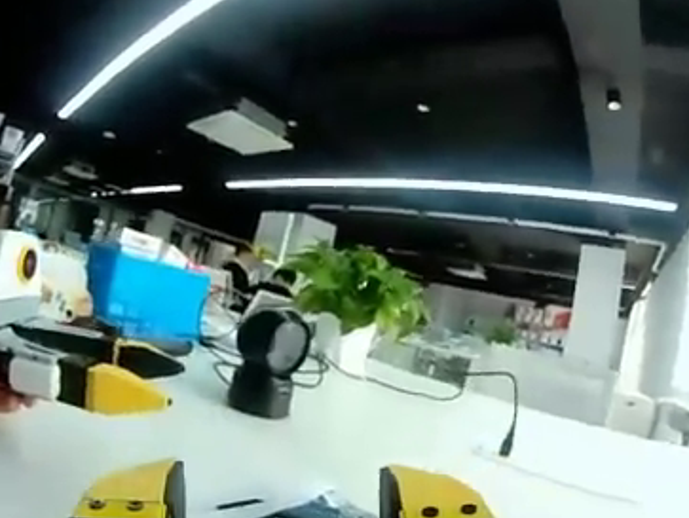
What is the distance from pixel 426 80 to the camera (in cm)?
293.1

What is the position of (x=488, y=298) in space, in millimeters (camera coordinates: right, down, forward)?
(2052, 545, 5443)

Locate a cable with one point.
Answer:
[505, 443]

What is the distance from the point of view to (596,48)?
195.1 cm

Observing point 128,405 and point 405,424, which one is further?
point 405,424

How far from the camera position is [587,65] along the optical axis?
6.976ft

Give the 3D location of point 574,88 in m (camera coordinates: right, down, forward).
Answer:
(1.701, -1.241, 2.404)

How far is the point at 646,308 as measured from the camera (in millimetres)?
4593

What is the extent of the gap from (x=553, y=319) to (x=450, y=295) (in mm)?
1560

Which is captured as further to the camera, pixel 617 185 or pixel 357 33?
pixel 617 185

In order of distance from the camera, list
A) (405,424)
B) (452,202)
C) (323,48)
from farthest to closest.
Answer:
(452,202) > (323,48) > (405,424)

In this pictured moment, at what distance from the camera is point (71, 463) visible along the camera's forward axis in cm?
20.6

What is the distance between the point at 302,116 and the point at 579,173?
2819mm

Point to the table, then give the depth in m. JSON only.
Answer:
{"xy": [579, 509], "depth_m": 0.325}

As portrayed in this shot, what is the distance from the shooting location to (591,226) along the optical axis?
14.381 ft

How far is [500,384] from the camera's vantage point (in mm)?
1134

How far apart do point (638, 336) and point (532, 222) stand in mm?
2400

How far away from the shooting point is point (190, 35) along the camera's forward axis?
113.39 inches

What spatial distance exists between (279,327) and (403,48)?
2757mm
